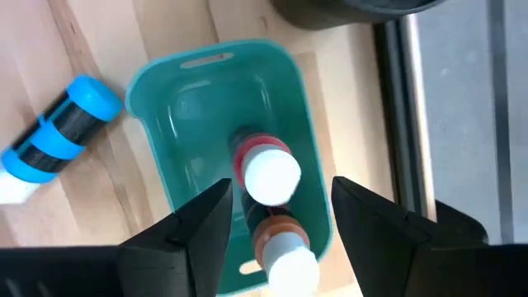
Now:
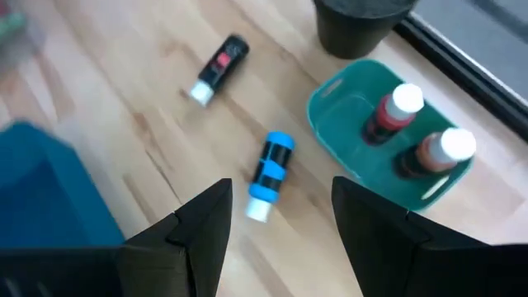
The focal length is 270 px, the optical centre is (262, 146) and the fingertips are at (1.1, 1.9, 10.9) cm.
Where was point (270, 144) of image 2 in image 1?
[65, 99]
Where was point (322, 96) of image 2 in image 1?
[179, 66]
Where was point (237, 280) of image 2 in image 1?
out of view
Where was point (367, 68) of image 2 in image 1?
[275, 59]
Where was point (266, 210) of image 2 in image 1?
[26, 192]
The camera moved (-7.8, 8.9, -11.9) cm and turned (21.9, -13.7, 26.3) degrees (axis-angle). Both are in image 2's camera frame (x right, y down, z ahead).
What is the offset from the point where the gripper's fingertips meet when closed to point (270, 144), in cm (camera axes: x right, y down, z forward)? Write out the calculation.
In image 1: (65, 99)
Lens distortion: small
Without the rotation = (65, 99) rotated by (-21.9, 13.7, -26.3) degrees = (163, 273)
Disparity in y = 273 - 144 = 129 px
Pixels from centre = 273 - 146 = 127 px
Depth = (focal length × move down - pixels from centre × move ahead) / disparity = (270 × 8.9 - 127 × (-11.9)) / 129 = (2403 - (-1511.3)) / 129 = 3914.3 / 129 = 30.3 cm
Right of the camera = (x - centre x) × depth / focal length = (270 - 262) × 30.3 / 270 = 0.9 cm
Down from the camera = (y - centre y) × depth / focal length = (144 - 146) × 30.3 / 270 = -0.2 cm
From the fingertips = (right, down, depth) - fingertips = (0.9, -0.2, 30.3) - (1.1, 1.9, 10.9) = (-0.2, -2.1, 19.4) cm
Between the fingers? no
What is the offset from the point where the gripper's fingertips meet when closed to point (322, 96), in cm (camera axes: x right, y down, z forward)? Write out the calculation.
In image 1: (179, 66)
Lens distortion: small
Without the rotation = (179, 66) rotated by (-21.9, 13.7, -26.3) degrees = (243, 198)
Disparity in y = 198 - 96 = 102 px
Pixels from centre = 198 - 146 = 52 px
Depth = (focal length × move down - pixels from centre × move ahead) / disparity = (270 × 8.9 - 52 × (-11.9)) / 102 = (2403 - (-618.8)) / 102 = 3021.8 / 102 = 29.6 cm
Right of the camera = (x - centre x) × depth / focal length = (322 - 262) × 29.6 / 270 = 6.6 cm
Down from the camera = (y - centre y) × depth / focal length = (96 - 146) × 29.6 / 270 = -5.5 cm
From the fingertips = (right, down, depth) - fingertips = (6.6, -5.5, 29.6) - (1.1, 1.9, 10.9) = (5.5, -7.4, 18.7) cm
Between the fingers? no
